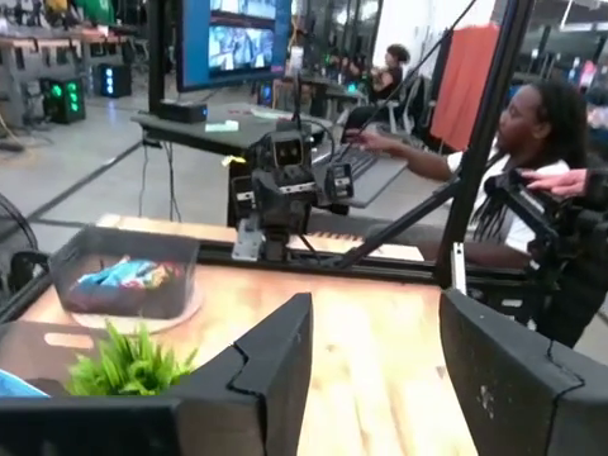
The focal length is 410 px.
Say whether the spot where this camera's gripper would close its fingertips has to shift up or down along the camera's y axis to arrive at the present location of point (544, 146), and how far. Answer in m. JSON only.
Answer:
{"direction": "up", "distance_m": 0.239}

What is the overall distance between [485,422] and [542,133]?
115.7 centimetres

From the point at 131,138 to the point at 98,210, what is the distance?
6.314ft

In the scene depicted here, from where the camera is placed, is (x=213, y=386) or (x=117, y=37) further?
(x=117, y=37)

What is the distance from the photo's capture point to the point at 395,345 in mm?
673

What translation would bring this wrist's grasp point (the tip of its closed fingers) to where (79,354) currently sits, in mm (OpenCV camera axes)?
(-294, 135, 413)

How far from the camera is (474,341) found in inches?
3.19

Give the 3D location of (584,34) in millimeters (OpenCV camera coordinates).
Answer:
(2860, -1972, 3954)

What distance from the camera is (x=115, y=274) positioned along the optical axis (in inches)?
26.89

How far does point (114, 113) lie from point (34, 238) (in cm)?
397.3

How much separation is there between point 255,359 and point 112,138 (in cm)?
491.9

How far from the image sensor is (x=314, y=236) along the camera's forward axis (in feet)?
3.28

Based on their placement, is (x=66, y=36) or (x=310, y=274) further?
(x=66, y=36)

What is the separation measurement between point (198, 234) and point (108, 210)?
2.26 m

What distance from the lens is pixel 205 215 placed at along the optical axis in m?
3.03

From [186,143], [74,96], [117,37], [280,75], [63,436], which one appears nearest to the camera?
[63,436]

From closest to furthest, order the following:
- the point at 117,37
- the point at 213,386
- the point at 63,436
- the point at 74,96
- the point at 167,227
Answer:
1. the point at 63,436
2. the point at 213,386
3. the point at 167,227
4. the point at 74,96
5. the point at 117,37

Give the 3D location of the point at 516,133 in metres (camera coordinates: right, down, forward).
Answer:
(0.568, -0.253, 1.055)

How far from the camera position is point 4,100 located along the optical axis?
4232mm

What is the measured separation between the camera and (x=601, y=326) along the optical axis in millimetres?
2084

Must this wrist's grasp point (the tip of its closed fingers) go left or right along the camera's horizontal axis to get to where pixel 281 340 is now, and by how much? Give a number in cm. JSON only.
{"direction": "left", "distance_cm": 2.3}

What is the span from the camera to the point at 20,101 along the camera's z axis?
426.1 cm

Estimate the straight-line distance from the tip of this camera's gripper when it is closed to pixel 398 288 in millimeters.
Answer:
764

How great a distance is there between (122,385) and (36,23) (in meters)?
5.37

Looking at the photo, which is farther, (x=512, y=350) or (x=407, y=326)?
(x=407, y=326)

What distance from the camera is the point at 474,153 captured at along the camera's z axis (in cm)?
74.3

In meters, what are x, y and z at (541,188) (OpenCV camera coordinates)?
(0.522, -0.088, 0.860)
